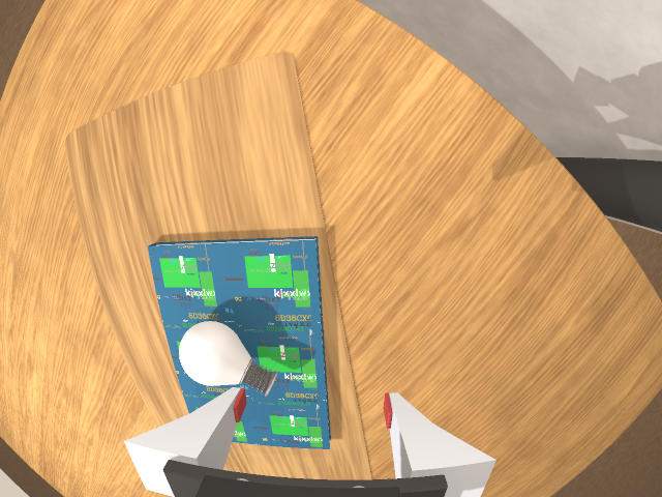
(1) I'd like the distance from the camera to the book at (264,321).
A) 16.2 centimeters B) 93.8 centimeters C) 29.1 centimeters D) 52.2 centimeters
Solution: C)
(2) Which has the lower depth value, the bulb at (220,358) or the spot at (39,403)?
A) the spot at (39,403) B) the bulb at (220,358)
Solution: B)
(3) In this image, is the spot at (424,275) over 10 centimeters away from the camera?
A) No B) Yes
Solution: B)
